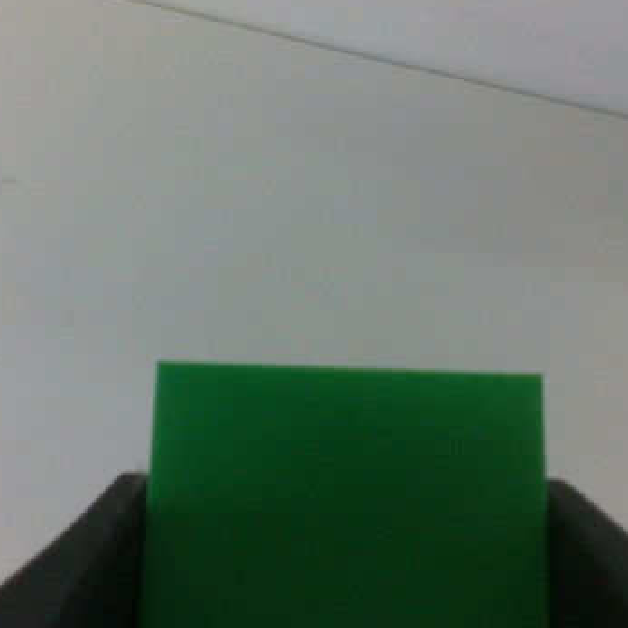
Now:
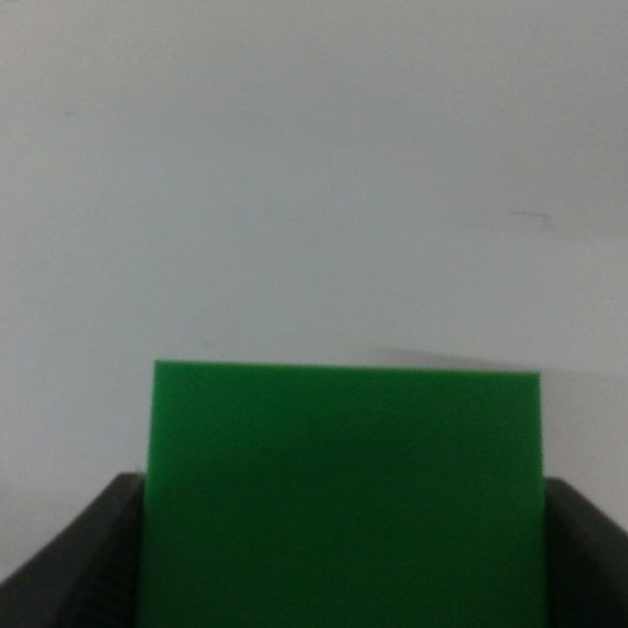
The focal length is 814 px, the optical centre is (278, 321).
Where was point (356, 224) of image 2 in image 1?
hidden
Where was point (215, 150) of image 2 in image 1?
hidden
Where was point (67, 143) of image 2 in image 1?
[53, 352]
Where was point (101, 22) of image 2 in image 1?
[98, 223]
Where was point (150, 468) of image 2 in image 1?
on the gripper
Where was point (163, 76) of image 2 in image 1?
[162, 294]
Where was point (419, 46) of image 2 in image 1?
[414, 307]
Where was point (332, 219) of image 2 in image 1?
hidden
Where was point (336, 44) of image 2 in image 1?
[337, 291]
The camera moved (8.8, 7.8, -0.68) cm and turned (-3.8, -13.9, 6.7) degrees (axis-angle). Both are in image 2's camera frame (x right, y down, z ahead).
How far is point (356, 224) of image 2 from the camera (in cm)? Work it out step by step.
Same point in image 1: hidden, so can't triangulate
Depth by eye ≈ 33.7 cm
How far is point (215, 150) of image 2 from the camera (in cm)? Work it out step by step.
Same point in image 1: hidden, so can't triangulate
Depth by eye ≈ 36.1 cm
